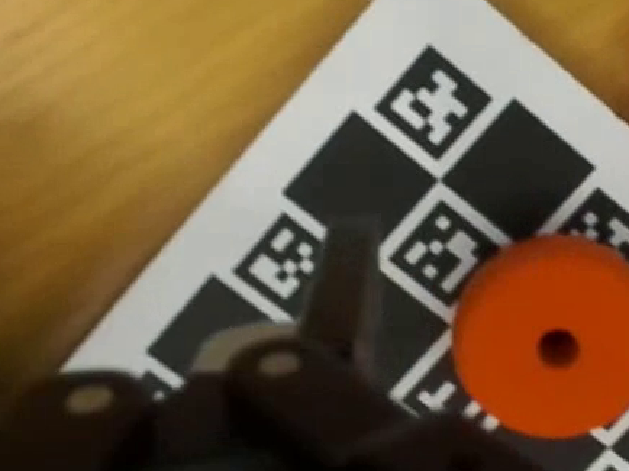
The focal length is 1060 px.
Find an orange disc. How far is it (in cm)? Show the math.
Location: (550, 294)
Edges: (482, 263), (628, 409)
Size in pixels = √((628 - 482)² + (409 - 263)²) = 206 px
True size ≈ 3.8 cm
Distance from the camera = focal length × true size / size in pixels = 1060 × 3.8 / 206 = 19.6 cm
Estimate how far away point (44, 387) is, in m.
0.107
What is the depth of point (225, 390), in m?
0.112
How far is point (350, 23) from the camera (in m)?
0.189
